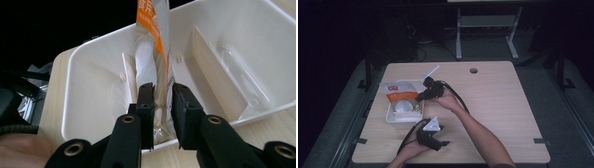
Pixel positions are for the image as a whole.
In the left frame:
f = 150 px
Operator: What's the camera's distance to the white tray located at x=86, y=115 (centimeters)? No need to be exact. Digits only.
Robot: 18
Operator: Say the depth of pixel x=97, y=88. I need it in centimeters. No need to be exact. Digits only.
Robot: 23
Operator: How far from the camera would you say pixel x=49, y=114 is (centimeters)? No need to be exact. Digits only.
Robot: 28
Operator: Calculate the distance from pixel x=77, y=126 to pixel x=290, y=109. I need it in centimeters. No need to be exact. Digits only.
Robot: 25
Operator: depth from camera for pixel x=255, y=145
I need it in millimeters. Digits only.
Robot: 171
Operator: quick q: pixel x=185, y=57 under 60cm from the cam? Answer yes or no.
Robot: Yes
